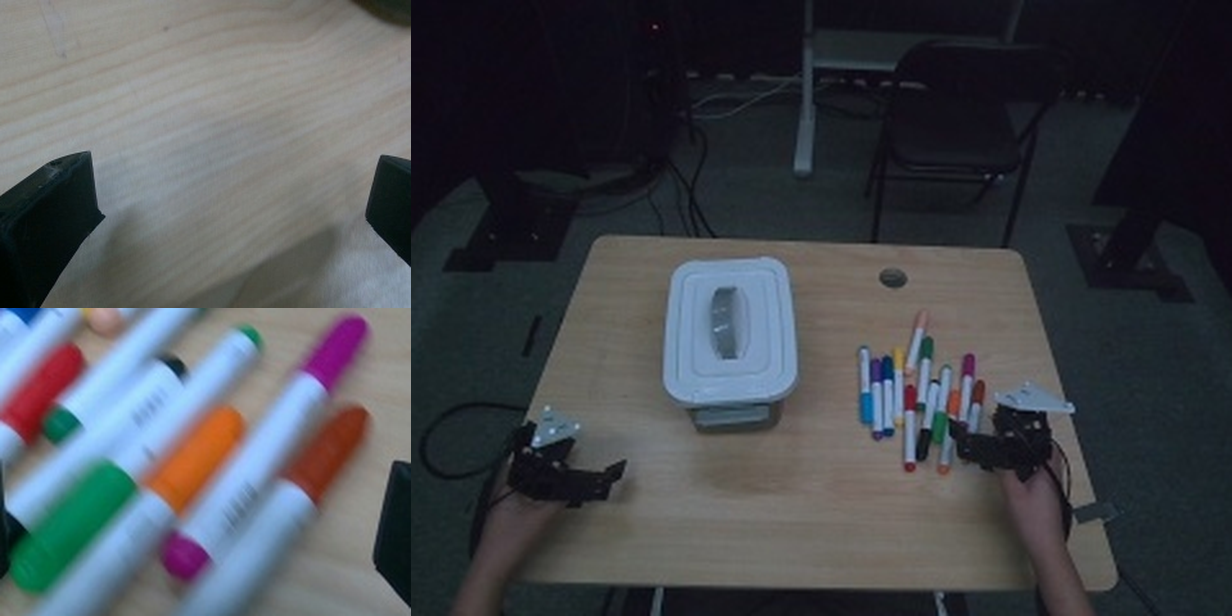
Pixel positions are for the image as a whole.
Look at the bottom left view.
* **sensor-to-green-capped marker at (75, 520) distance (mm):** 143
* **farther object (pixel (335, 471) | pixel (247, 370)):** pixel (247, 370)
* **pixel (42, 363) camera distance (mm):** 177
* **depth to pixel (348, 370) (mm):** 210
